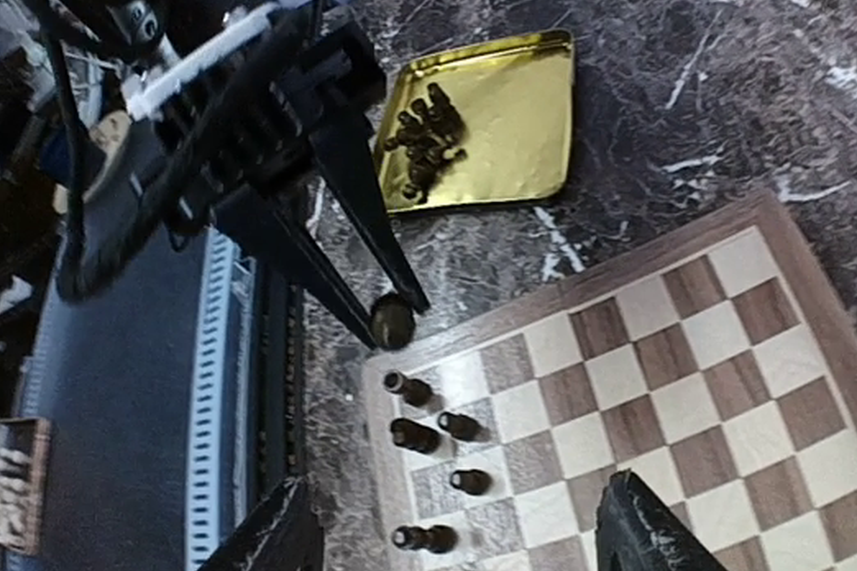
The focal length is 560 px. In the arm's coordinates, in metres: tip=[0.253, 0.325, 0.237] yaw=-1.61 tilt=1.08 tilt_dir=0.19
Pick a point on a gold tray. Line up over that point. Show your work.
Gold tray: at (508, 86)
Going straight down, the gripper lands at: (622, 526)
Error right in the image ≈ -0.051 m
Error up in the image ≈ 0.349 m
Image right, in the arm's axes = (cos(yaw), sin(yaw)) = (cos(-1.61), sin(-1.61)) = (-0.039, -0.999)
Image up, in the arm's axes = (-sin(yaw), cos(yaw)) = (0.999, -0.039)
Move = error right * image right + error up * image up = -0.051 * (-0.039, -0.999) + 0.349 * (0.999, -0.039) = (0.351, 0.037) m
Goal = tip + move = (0.253, 0.325) + (0.351, 0.037) = (0.604, 0.362) m
Distance to move = sqrt(0.351^2 + 0.037^2) = 0.353 m
Lined up already (within 0.02 m)? 0.353 >= 0.02, so no
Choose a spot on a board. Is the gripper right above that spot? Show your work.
Board: at (700, 365)
Going straight down, the gripper lands at: (622, 526)
Error right in the image ≈ 0.053 m
Error up in the image ≈ 0.078 m
Image right, in the arm's axes = (cos(yaw), sin(yaw)) = (cos(-1.61), sin(-1.61)) = (-0.039, -0.999)
Image up, in the arm's axes = (-sin(yaw), cos(yaw)) = (0.999, -0.039)
Move = error right * image right + error up * image up = 0.053 * (-0.039, -0.999) + 0.078 * (0.999, -0.039) = (0.076, -0.056) m
Goal = tip + move = (0.253, 0.325) + (0.076, -0.056) = (0.329, 0.269) m
Distance to move = sqrt(0.076^2 + (-0.056)^2) = 0.094 m
Lined up (within 0.02 m)? 0.094 >= 0.02, so no
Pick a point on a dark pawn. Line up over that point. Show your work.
Dark pawn: at (463, 429)
Going straight down, the gripper lands at: (622, 526)
Error right in the image ≈ -0.080 m
Error up in the image ≈ 0.061 m
Image right, in the arm's axes = (cos(yaw), sin(yaw)) = (cos(-1.61), sin(-1.61)) = (-0.039, -0.999)
Image up, in the arm's axes = (-sin(yaw), cos(yaw)) = (0.999, -0.039)
Move = error right * image right + error up * image up = -0.080 * (-0.039, -0.999) + 0.061 * (0.999, -0.039) = (0.064, 0.078) m
Goal = tip + move = (0.253, 0.325) + (0.064, 0.078) = (0.317, 0.403) m
Distance to move = sqrt(0.064^2 + 0.078^2) = 0.101 m
Lined up already (within 0.02 m)? 0.101 >= 0.02, so no
